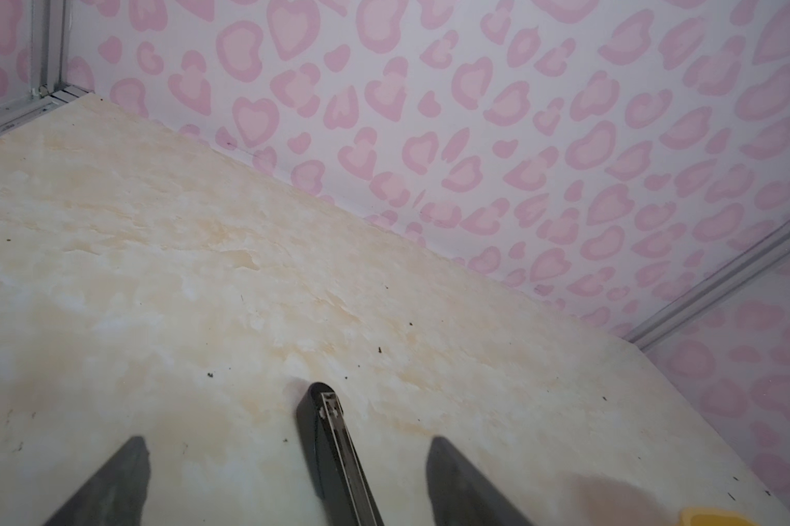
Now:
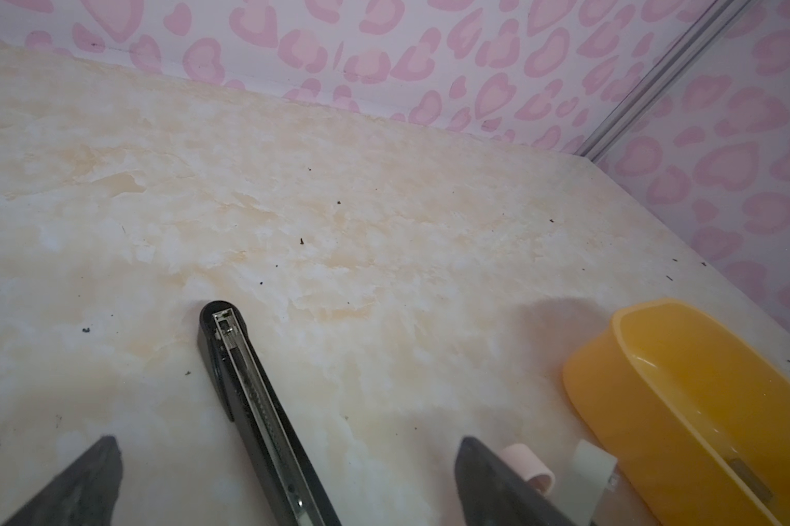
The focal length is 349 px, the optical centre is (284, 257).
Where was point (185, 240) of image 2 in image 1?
[288, 321]
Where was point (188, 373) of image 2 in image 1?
[285, 440]
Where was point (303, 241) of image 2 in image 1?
[380, 350]
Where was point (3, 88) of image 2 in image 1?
[165, 162]
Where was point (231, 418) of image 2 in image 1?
[321, 495]
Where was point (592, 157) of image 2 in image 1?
[641, 346]
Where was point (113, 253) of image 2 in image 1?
[233, 315]
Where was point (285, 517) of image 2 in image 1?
out of view
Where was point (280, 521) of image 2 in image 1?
out of view
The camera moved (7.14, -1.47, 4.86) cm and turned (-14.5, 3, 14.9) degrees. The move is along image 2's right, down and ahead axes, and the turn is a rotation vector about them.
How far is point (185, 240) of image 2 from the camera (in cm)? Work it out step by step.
Match in image 1: (288, 321)
Lens distortion: small
Corrected for the turn = (288, 321) rotated by (14.5, -3, -14.9) degrees = (275, 232)
Parallax in x = 275 - 185 = 90 px
Pixels from centre = 275 - 284 = -9 px
Depth = (focal length * move right - pixels from centre * move ahead) / parallax = (349 * 7.14 - (-9) * 4.86) / 90 = (2491.86 - (-43.74)) / 90 = 2535.6 / 90 = 28.2 cm
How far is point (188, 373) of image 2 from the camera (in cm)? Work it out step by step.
Match in image 1: (285, 440)
Lens distortion: small, but non-square pixels can throw off triangulation
Depth by eye ~ 22.1 cm
